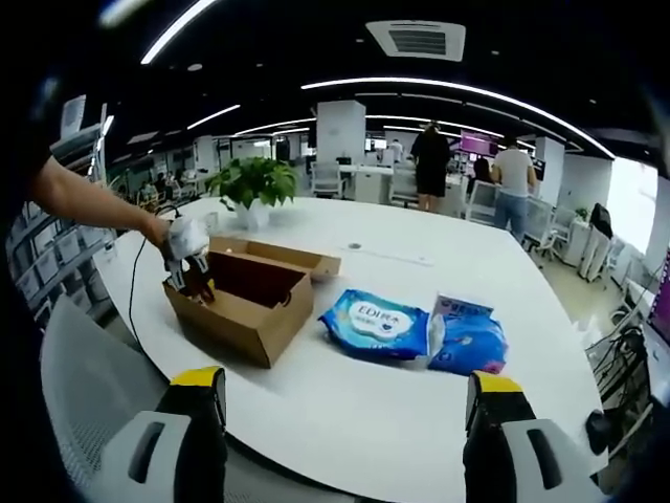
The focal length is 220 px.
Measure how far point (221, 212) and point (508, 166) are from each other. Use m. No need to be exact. 2.5
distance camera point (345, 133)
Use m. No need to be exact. 4.8
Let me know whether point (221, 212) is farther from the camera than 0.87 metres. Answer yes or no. Yes
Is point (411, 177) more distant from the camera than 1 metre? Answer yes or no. Yes
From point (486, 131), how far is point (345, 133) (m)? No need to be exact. 3.9
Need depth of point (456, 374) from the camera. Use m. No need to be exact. 0.3
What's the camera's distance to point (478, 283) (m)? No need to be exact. 0.5
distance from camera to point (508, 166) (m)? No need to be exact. 1.6
